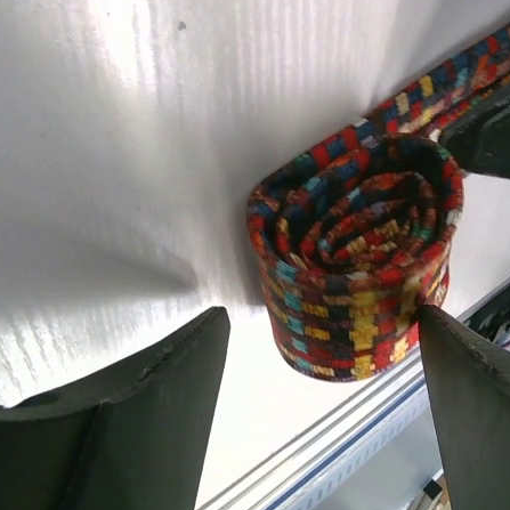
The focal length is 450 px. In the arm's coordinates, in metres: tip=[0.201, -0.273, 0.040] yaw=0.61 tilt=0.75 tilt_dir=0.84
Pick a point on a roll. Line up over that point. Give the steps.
Roll: pixel (351, 253)
Spot straight below the gripper: (315, 307)
Offset right in the image ≈ 0.020 m
Offset up in the image ≈ 0.009 m
Image right, in the arm's axes = (cos(yaw), sin(yaw)) = (cos(0.61), sin(0.61)) = (0.820, 0.573)
Image up, in the arm's axes = (-sin(yaw), cos(yaw)) = (-0.573, 0.820)
Move = offset right · image right + offset up · image up = 0.020 · (0.820, 0.573) + 0.009 · (-0.573, 0.820) = (0.011, 0.019) m
Goal = tip + move = (0.201, -0.273) + (0.011, 0.019) = (0.212, -0.254) m
Length of the move = √(0.011² + 0.019²) = 0.022 m
Lined up before moving (within 0.02 m)? 0.022 ≥ 0.02, so no
